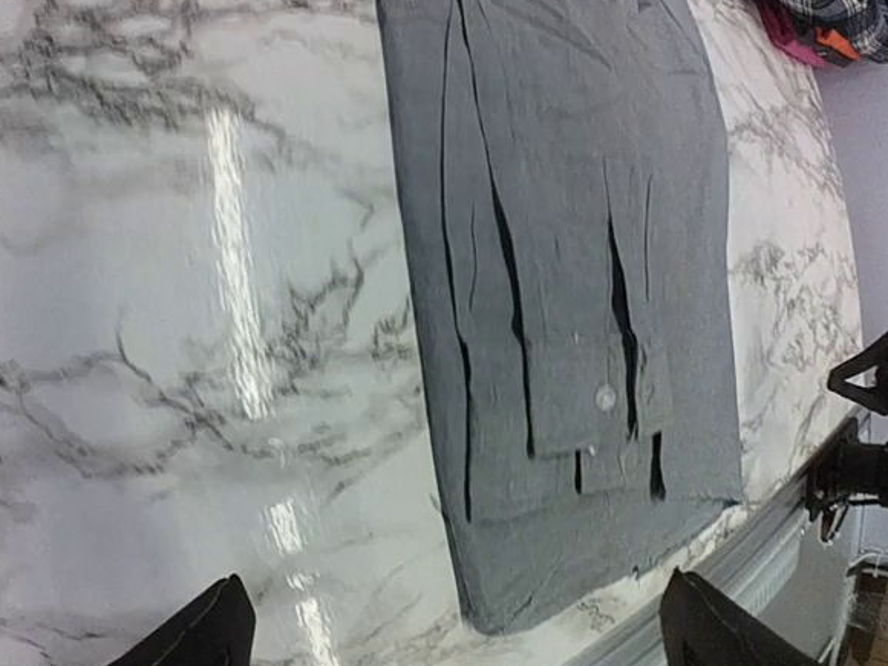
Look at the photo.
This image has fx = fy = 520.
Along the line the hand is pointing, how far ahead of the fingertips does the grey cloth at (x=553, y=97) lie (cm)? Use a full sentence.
Measured along the approach axis, the fingertips are short of the grey cloth at (x=553, y=97) by 22.3 cm.
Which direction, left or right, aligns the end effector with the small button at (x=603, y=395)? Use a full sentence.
Compared with the jaws, the small button at (x=603, y=395) is off to the right.
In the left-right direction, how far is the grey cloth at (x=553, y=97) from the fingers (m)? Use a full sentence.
The lateral shift required before the jaws line up with the grey cloth at (x=553, y=97) is 0.053 m to the right.
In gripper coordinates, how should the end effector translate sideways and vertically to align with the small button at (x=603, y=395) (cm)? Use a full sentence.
The in-plane displacement from the gripper axis to the small button at (x=603, y=395) amounts to 7.5 cm to the right and 4.1 cm down.
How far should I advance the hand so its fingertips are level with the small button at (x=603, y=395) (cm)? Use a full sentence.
In the pointing direction, the distance still to close between the jaws and the small button at (x=603, y=395) is 15.5 cm.
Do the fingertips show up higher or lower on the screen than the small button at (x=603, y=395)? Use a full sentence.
In the shot, the fingertips appear lower than the small button at (x=603, y=395).
